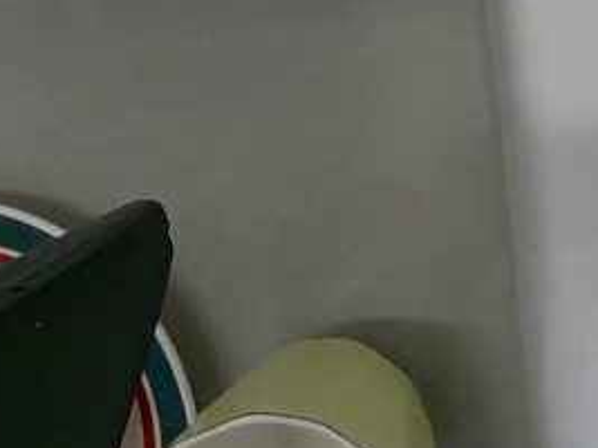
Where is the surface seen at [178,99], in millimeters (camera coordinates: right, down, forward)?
(-47, -49, 355)

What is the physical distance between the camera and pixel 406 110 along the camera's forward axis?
33.5 centimetres

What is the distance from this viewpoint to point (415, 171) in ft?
1.106

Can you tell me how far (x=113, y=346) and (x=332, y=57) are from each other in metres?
0.217

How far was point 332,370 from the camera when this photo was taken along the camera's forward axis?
0.296 m

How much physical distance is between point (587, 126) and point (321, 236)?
11.3 centimetres

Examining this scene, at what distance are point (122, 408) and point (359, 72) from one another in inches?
8.55

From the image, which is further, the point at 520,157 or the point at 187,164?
the point at 187,164

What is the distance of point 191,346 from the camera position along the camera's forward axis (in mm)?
368

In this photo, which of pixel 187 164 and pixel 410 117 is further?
pixel 187 164

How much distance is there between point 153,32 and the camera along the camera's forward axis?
349 millimetres

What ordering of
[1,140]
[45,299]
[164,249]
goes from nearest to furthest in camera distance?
[45,299]
[164,249]
[1,140]

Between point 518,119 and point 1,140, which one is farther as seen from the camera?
point 1,140

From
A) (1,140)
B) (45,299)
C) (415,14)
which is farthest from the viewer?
(1,140)

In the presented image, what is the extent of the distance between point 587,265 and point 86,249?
251 mm

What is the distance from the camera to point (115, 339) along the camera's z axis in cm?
13.9

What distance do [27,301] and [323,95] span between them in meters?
0.240

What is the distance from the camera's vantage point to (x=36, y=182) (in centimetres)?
37.4

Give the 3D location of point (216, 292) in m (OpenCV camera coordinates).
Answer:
(-0.031, 0.026, 0.363)

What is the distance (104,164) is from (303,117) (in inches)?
3.25

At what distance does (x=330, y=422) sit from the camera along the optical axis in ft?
0.823

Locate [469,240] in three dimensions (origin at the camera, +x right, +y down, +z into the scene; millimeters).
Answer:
(65, 7, 335)

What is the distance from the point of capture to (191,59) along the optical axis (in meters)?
0.349
